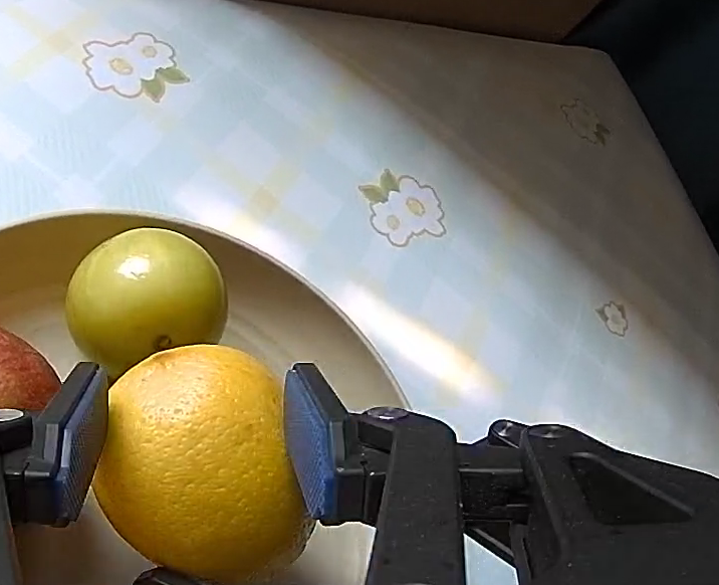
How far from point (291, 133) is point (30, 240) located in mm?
147

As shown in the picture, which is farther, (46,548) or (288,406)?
(46,548)

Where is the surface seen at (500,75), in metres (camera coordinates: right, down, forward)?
(0.091, -0.130, 0.448)

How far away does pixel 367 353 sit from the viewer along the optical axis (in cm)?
26.1

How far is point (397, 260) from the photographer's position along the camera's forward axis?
32.6 cm

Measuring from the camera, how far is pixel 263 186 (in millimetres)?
303

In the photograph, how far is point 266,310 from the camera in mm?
256

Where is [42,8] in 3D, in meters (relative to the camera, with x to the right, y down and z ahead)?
(-0.133, -0.121, 0.283)

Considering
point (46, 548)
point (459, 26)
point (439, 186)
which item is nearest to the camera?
point (46, 548)

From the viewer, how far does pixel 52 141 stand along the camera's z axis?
0.257 metres

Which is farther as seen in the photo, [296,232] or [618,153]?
[618,153]

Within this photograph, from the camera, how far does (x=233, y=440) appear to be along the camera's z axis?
0.496 feet

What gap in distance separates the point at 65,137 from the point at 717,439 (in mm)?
388

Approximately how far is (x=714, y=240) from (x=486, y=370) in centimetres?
34.4

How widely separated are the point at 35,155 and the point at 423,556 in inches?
8.99

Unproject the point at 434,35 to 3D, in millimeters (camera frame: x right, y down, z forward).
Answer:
(49, -152, 435)

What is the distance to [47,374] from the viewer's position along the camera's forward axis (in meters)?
0.162

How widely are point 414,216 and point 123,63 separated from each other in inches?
5.78

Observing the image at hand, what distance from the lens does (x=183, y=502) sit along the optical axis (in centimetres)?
14.7

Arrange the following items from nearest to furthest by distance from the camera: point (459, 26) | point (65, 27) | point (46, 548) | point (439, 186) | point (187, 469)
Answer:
point (187, 469) < point (46, 548) < point (65, 27) < point (439, 186) < point (459, 26)

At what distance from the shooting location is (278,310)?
257 mm

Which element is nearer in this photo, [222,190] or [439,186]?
[222,190]

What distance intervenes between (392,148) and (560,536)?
29.7 centimetres
